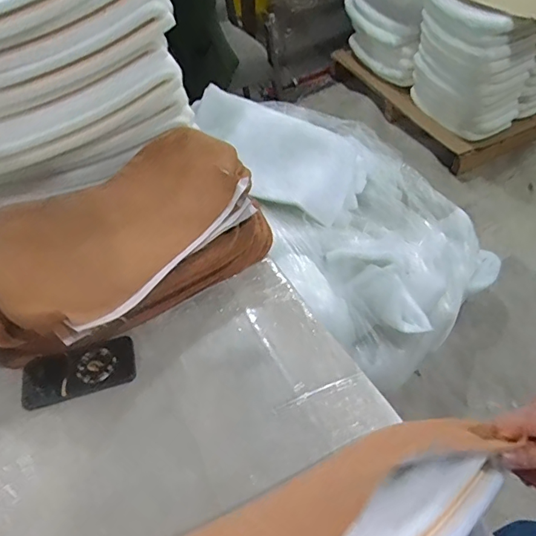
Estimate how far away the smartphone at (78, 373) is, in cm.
73.6
